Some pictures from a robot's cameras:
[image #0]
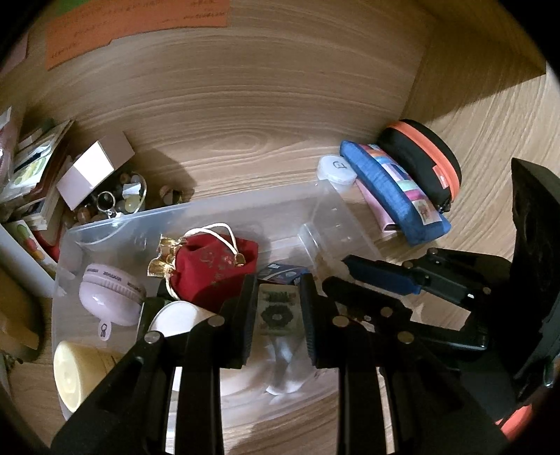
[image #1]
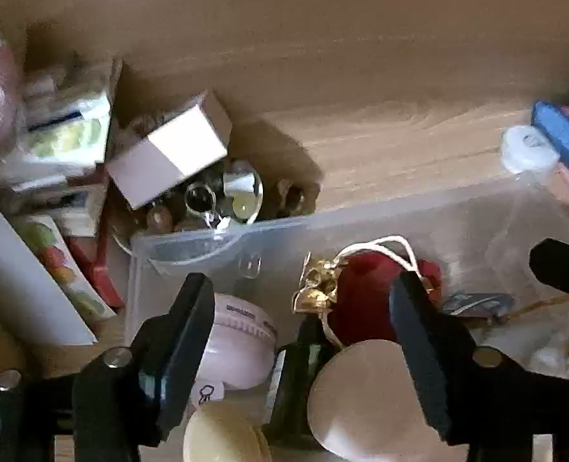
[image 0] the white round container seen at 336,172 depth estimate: 0.310m.
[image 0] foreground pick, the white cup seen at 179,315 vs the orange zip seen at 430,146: The white cup.
